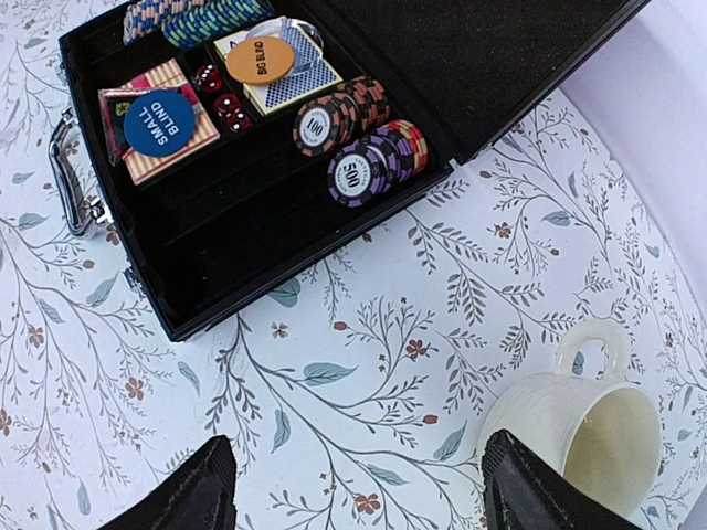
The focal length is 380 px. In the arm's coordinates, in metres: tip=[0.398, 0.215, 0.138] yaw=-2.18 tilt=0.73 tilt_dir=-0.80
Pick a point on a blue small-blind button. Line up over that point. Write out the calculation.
Blue small-blind button: pixel (158, 122)
Going straight down, the gripper lands at: (323, 407)
Offset right in the picture ≈ -0.111 m
Offset up in the picture ≈ 0.174 m
Picture right, in the arm's axes = (cos(yaw), sin(yaw)) = (cos(-2.18), sin(-2.18)) = (-0.572, -0.820)
Picture up, in the arm's axes = (-sin(yaw), cos(yaw)) = (0.820, -0.572)
Move = offset right × picture right + offset up × picture up = -0.111 × (-0.572, -0.820) + 0.174 × (0.820, -0.572) = (0.206, -0.009) m
Goal = tip + move = (0.398, 0.215) + (0.206, -0.009) = (0.604, 0.206) m
Distance to move = √(0.206² + (-0.009)²) = 0.206 m
Already lined up (within 0.02 m)? 0.206 ≥ 0.02, so no
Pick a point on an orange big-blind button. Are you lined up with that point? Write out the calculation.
Orange big-blind button: pixel (260, 61)
Going straight down, the gripper lands at: (323, 407)
Offset right in the picture ≈ -0.048 m
Offset up in the picture ≈ 0.225 m
Picture right, in the arm's axes = (cos(yaw), sin(yaw)) = (cos(-2.18), sin(-2.18)) = (-0.572, -0.820)
Picture up, in the arm's axes = (-sin(yaw), cos(yaw)) = (0.820, -0.572)
Move = offset right × picture right + offset up × picture up = -0.048 × (-0.572, -0.820) + 0.225 × (0.820, -0.572) = (0.212, -0.089) m
Goal = tip + move = (0.398, 0.215) + (0.212, -0.089) = (0.610, 0.126) m
Distance to move = √(0.212² + (-0.089)²) = 0.230 m
Lined up (within 0.02 m)? 0.230 ≥ 0.02, so no
